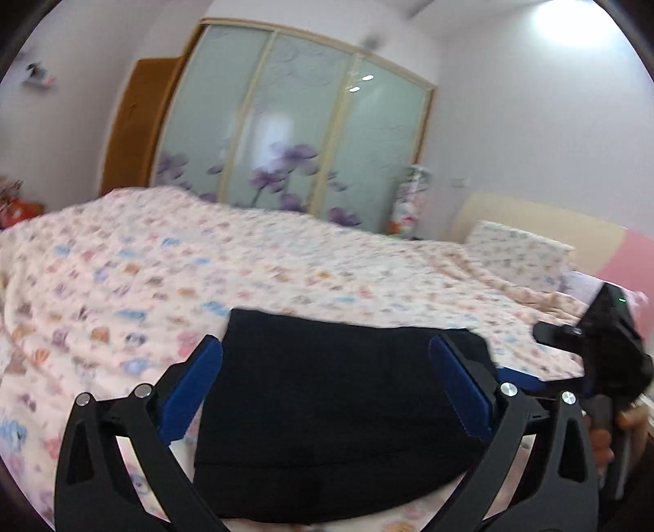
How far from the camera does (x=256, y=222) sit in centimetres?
105.8

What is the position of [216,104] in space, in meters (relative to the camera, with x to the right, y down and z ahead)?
(-1.015, -1.511, 1.799)

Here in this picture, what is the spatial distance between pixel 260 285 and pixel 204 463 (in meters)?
0.388

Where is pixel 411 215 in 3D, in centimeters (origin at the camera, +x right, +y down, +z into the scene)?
(80.0, -49.8, 222.8)

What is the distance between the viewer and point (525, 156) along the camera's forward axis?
1.164 metres

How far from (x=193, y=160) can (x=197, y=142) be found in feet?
0.578

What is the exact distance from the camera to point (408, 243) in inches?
53.53

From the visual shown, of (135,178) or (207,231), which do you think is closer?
(207,231)

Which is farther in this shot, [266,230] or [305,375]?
[266,230]

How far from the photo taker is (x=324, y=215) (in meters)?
2.385

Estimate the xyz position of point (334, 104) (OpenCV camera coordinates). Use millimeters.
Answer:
(81, -1559, 2032)

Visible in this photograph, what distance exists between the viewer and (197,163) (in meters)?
1.957

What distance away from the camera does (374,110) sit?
6.967 feet

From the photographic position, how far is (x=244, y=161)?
204.9 centimetres

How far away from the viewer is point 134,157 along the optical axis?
2.024 m

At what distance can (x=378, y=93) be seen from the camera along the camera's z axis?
6.779ft

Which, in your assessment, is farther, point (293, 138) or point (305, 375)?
point (293, 138)

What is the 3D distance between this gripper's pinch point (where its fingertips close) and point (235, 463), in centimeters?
13.9

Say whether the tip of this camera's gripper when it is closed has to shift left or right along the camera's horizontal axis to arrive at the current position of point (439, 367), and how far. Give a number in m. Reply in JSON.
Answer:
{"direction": "right", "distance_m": 0.052}

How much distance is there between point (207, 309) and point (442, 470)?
15.21 inches

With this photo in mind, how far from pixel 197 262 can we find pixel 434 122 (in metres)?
2.653

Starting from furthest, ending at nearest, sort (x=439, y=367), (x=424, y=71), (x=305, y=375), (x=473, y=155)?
(x=424, y=71), (x=473, y=155), (x=305, y=375), (x=439, y=367)

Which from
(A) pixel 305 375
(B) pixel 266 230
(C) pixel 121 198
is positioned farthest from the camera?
(B) pixel 266 230

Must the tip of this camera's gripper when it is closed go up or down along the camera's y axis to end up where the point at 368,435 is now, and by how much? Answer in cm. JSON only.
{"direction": "down", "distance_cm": 12.5}

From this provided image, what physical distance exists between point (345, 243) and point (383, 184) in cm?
154.8

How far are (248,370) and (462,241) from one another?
167.6 centimetres

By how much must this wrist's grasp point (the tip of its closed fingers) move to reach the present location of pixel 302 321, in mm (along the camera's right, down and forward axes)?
(-34, 41, 222)
